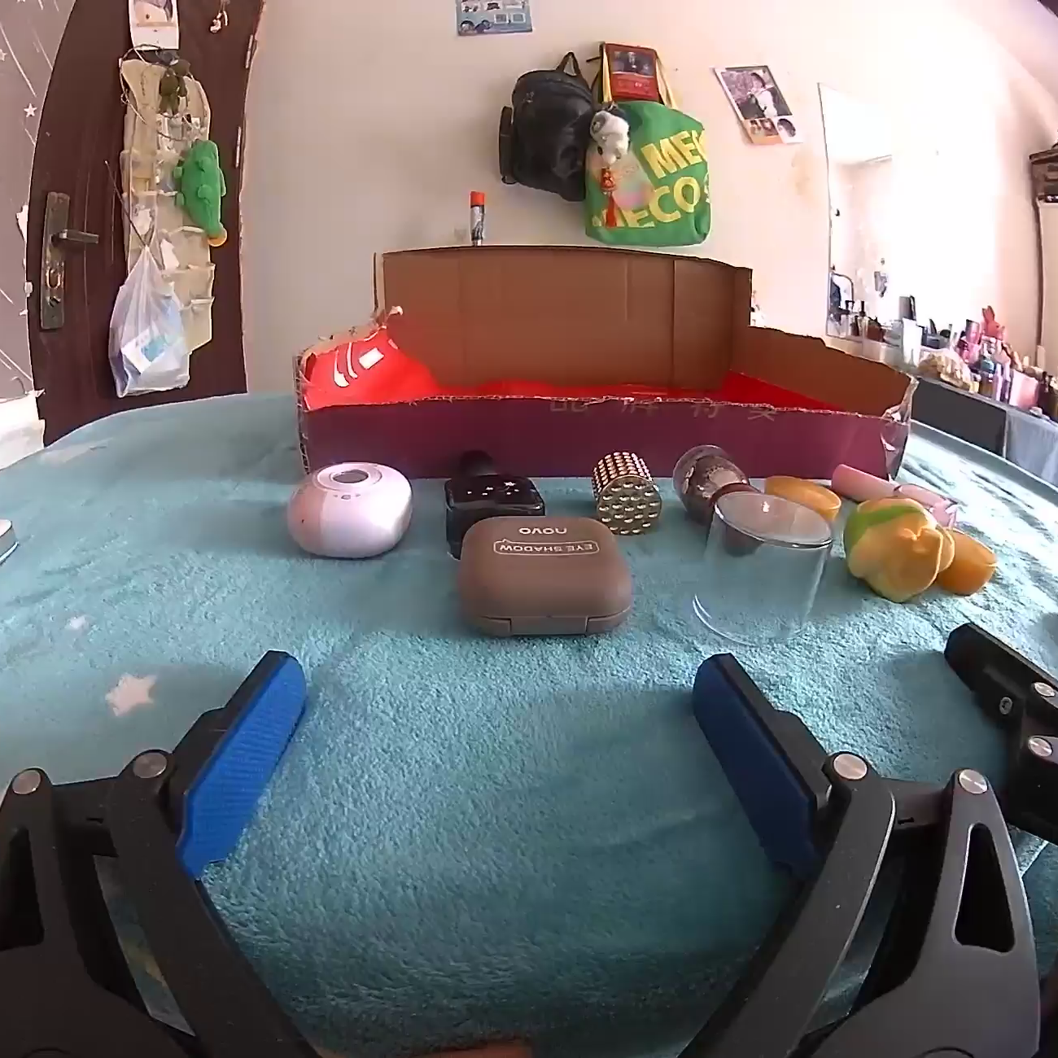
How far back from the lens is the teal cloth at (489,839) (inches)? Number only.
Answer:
3.0
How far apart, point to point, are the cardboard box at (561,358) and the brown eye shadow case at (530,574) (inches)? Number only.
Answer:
15.0
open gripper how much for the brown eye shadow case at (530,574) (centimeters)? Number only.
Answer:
4.6
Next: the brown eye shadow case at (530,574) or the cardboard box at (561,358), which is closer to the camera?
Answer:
brown eye shadow case
